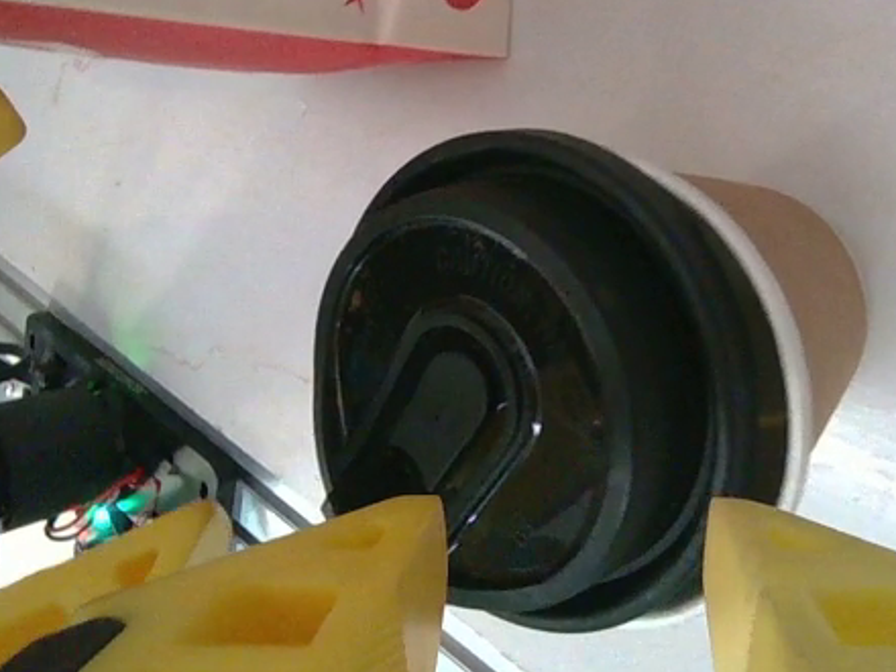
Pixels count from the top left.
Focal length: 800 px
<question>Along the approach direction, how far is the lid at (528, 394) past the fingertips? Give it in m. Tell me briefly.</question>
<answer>0.029 m forward.</answer>
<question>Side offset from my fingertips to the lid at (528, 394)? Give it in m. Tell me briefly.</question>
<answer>0.007 m to the left to line up with the lid at (528, 394).</answer>
